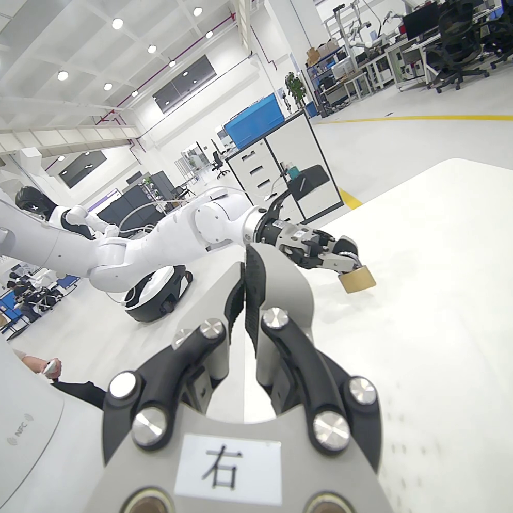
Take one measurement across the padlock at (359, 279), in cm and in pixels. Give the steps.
Real size ≈ 4.8 cm
Edge pixels: (343, 286), (371, 275)
Apparent size = √((371 - 343)² + (286 - 275)²) = 30 px
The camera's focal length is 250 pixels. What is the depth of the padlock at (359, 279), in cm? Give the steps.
Depth = focal length × real size / apparent size = 250 × 4.8 / 30 = 40.0 cm
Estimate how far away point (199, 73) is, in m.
6.184
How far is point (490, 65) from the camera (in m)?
3.041
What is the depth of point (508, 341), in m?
0.244
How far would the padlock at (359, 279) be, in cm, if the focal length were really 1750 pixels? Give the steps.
Depth = focal length × real size / apparent size = 1750 × 4.8 / 30 = 280.0 cm
